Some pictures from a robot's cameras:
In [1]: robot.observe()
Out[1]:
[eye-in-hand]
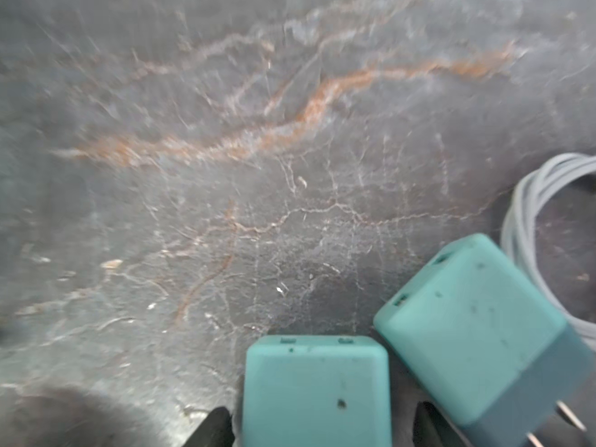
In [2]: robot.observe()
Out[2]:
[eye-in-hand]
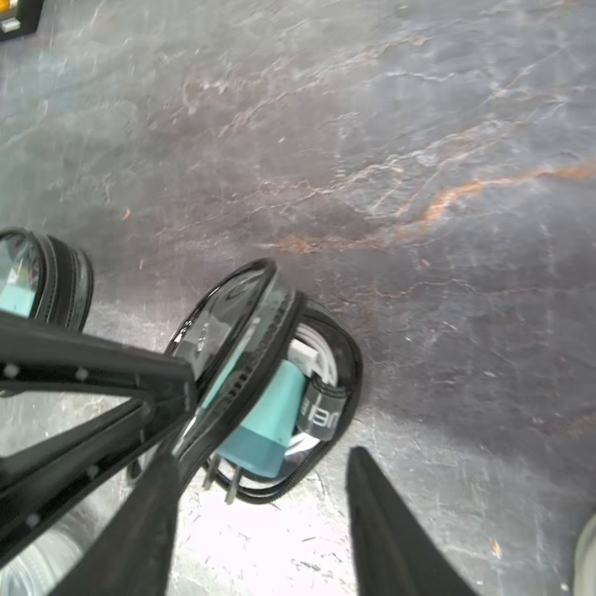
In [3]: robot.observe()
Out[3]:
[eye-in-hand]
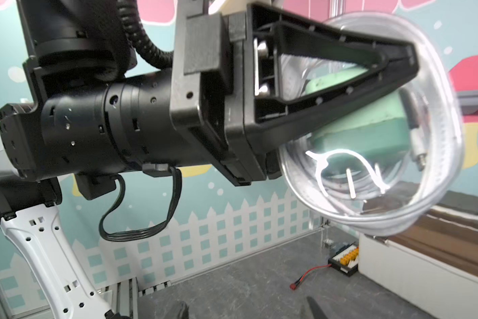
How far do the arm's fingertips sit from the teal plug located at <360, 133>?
9.3cm.
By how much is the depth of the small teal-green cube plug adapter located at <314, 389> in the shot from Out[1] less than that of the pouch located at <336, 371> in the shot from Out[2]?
7.8cm.
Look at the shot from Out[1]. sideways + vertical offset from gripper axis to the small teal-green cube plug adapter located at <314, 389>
Left: 0.2cm / up: 2.2cm.
